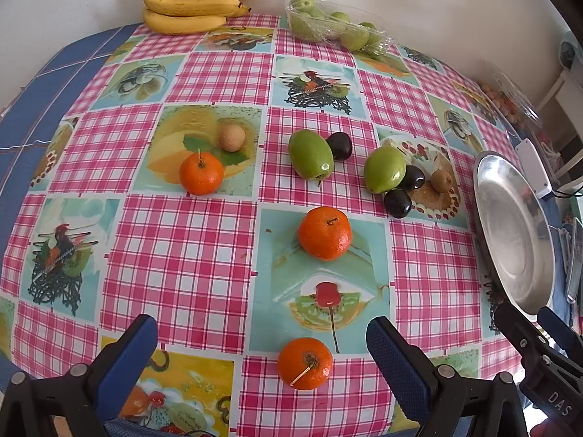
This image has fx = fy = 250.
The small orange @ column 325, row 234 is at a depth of 7 inches.
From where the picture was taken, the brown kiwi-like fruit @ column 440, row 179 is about 8 inches away.
